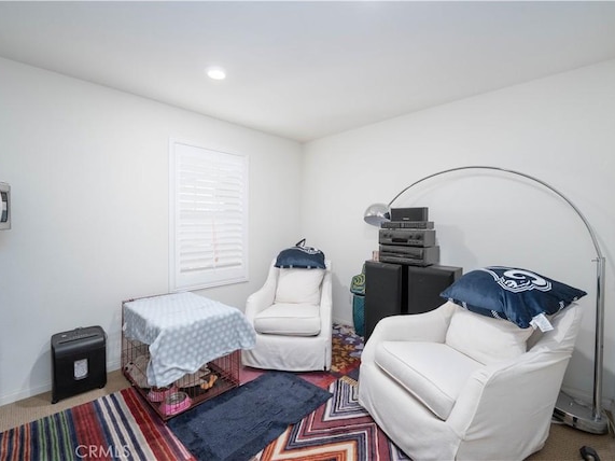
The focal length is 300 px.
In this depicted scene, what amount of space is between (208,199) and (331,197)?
1550 millimetres

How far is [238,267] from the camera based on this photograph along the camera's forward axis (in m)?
3.44

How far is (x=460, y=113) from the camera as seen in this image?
2.79 meters

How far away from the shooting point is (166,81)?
235 centimetres

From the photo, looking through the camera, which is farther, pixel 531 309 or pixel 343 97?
pixel 343 97

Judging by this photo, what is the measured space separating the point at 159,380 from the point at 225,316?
0.56 metres

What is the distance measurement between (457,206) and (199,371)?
270cm

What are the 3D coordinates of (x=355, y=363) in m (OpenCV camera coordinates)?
(0.44, 1.23, 2.75)

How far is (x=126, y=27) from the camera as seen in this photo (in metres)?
1.70

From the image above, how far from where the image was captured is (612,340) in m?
2.14

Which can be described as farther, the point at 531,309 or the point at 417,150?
the point at 417,150

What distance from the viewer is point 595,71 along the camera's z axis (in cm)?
219

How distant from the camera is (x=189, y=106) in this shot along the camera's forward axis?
9.37 ft

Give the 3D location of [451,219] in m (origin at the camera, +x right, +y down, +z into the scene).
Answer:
(1.36, -0.11, 2.87)

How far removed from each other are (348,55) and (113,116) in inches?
78.7

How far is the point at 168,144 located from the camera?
282 cm

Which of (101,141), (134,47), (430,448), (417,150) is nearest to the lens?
(430,448)

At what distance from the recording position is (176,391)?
81.2 inches

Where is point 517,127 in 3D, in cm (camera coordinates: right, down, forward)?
(171, -84, 249)

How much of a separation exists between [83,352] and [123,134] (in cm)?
179

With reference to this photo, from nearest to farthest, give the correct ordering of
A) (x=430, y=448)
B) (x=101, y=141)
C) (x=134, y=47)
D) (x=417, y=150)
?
1. (x=430, y=448)
2. (x=134, y=47)
3. (x=101, y=141)
4. (x=417, y=150)

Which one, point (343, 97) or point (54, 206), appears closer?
point (54, 206)

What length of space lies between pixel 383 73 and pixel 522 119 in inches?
47.4
